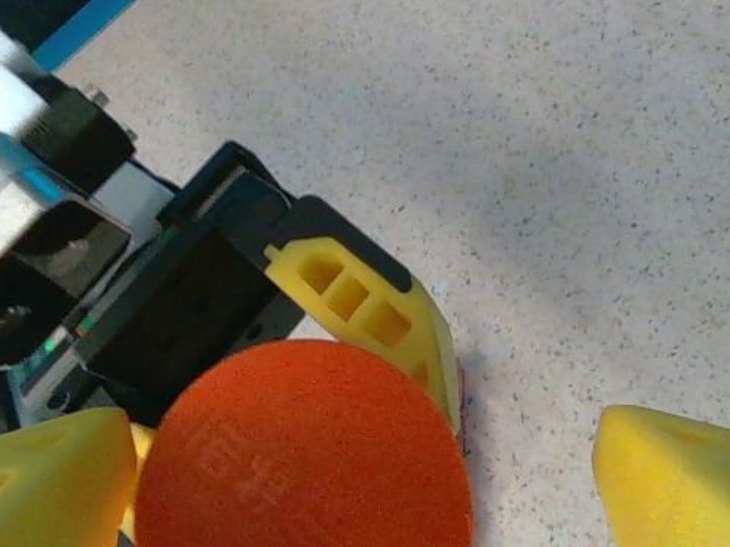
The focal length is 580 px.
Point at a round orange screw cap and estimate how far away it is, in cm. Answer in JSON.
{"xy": [303, 455], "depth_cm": 8.4}
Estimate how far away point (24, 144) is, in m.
0.119
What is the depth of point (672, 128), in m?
0.359
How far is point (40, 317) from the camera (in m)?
0.128
